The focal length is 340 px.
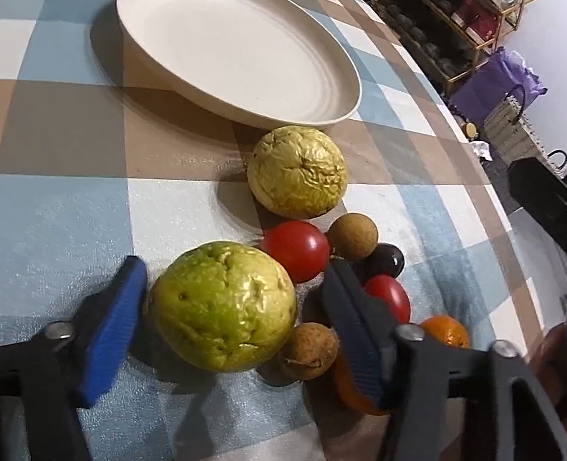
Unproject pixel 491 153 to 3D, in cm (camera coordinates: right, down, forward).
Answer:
(71.9, -22.5, 100.2)

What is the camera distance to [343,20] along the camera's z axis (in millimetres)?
403

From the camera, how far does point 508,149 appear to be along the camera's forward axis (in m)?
0.95

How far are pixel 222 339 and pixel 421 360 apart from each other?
59 mm

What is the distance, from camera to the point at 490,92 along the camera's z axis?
1.18 m

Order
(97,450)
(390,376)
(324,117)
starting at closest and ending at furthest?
(390,376) → (97,450) → (324,117)

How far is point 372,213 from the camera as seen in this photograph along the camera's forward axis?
0.23 metres

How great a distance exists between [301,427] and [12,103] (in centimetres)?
21.3

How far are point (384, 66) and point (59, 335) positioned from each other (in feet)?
1.40

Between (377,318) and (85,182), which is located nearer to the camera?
(377,318)

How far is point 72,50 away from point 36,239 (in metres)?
0.13

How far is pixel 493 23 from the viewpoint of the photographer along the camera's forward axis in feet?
3.80

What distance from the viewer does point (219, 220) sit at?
6.53 inches

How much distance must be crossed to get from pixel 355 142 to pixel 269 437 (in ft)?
0.69

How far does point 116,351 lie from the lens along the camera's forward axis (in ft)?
0.27

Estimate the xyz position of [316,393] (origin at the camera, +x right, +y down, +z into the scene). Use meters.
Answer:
(0.017, 0.078, 0.151)

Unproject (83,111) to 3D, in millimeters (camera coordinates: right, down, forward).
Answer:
(-103, -60, 149)

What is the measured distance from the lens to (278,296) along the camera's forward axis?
0.369 ft

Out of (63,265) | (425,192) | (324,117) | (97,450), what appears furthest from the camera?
(425,192)

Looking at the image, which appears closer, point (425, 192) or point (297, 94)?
point (297, 94)

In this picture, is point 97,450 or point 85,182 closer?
point 97,450

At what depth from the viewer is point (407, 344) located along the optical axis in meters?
0.08

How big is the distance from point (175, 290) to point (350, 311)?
53 mm
